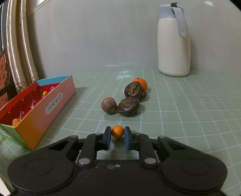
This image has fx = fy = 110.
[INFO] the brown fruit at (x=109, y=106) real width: 0.03 metres
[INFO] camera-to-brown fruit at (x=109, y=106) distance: 0.20 metres
